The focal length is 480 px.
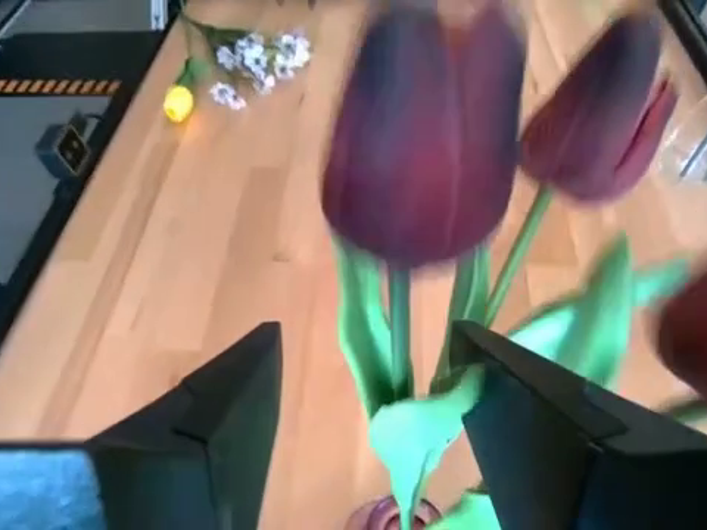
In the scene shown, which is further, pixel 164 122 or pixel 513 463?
pixel 164 122

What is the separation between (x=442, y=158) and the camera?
0.343 ft

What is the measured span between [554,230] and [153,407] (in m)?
0.464

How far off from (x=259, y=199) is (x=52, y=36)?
2.915 m

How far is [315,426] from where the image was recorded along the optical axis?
0.367 m

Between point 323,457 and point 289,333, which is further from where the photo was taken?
point 289,333

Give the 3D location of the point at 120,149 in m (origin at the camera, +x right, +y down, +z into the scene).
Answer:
(-0.284, -0.141, 0.558)

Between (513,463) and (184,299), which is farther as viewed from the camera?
(184,299)

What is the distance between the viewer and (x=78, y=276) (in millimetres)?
452

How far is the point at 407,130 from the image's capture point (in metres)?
0.102

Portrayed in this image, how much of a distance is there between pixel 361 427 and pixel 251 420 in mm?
310

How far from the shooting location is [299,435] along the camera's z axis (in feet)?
1.191

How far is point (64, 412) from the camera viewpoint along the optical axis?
37.4cm

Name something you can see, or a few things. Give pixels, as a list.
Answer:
- tulip stems (396,331)

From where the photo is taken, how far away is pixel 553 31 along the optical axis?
0.664m

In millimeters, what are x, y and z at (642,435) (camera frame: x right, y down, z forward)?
(35, 21, 60)

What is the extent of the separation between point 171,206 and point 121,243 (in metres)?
0.065

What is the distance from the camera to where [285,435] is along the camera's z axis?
1.191 feet
